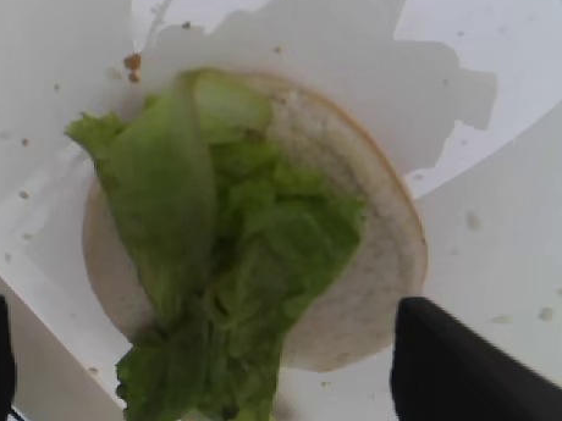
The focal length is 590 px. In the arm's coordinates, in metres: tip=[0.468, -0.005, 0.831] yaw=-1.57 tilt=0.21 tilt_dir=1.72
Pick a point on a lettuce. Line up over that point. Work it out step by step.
Lettuce: pixel (237, 236)
Where the gripper would land: (212, 313)
Gap right in the image ≈ 0.004 m
Gap up in the image ≈ 0.015 m
Image right, in the arm's axes = (cos(yaw), sin(yaw)) = (cos(-1.57), sin(-1.57)) = (0.001, -1.000)
Image up, in the arm's axes = (-sin(yaw), cos(yaw)) = (1.000, 0.001)
Move = gap right × image right + gap up × image up = 0.004 × (0.001, -1.000) + 0.015 × (1.000, 0.001) = (0.015, -0.004) m
New position = tip + move = (0.468, -0.005) + (0.015, -0.004) = (0.483, -0.009) m
Length of the move = √(0.015² + (-0.004)²) = 0.016 m
Already lined up (within 0.02 m)? 0.016 < 0.02, so yes
